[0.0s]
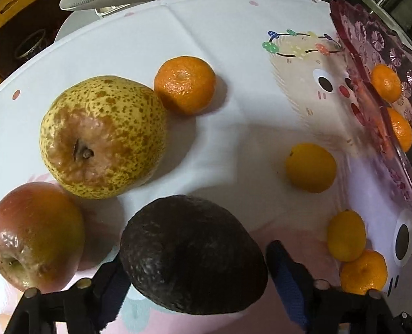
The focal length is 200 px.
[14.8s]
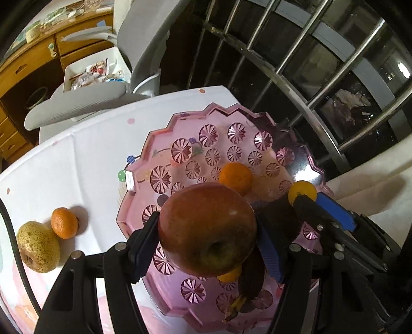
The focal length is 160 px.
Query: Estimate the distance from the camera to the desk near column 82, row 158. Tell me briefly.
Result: 19.0 centimeters.
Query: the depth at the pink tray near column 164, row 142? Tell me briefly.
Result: Depth: 16.7 centimeters.
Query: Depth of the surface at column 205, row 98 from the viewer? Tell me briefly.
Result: Around 30.0 centimeters.
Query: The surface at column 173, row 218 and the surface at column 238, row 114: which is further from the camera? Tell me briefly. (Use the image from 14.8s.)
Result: Looks like the surface at column 238, row 114.
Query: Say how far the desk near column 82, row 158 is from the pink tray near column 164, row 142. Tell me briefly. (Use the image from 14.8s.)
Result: Just about 14.1 centimeters.
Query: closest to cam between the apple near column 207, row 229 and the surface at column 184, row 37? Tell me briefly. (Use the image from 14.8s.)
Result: The apple near column 207, row 229, I think.
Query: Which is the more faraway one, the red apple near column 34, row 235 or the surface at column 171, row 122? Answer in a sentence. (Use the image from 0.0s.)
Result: I think the surface at column 171, row 122.
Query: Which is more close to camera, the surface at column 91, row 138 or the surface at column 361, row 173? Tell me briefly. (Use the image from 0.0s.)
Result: Looks like the surface at column 91, row 138.
